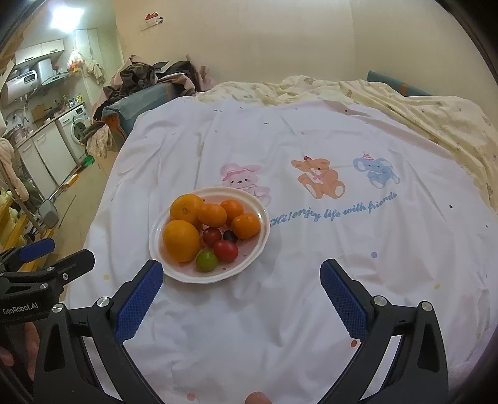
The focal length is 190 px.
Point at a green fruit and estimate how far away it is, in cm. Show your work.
Pixel: (206, 261)
Edges: (198, 254), (213, 269)
Apparent size = √((213 - 198)² + (269 - 254)²) = 21 px
True size ≈ 3.0 cm
Depth = focal length · true size / apparent size = 190 · 3.0 / 21 = 27.1 cm
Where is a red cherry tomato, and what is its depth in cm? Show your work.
Pixel: (225, 250)
Edges: (213, 247), (237, 255)
Apparent size = √((237 - 213)² + (255 - 247)²) = 25 px
True size ≈ 3.7 cm
Depth = focal length · true size / apparent size = 190 · 3.7 / 25 = 28.1 cm
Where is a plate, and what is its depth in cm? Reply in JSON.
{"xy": [251, 247], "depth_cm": 27.9}
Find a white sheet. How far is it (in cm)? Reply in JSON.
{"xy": [267, 330], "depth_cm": 19.1}
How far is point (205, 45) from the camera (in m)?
1.111
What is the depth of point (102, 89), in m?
0.599
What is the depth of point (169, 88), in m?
0.778
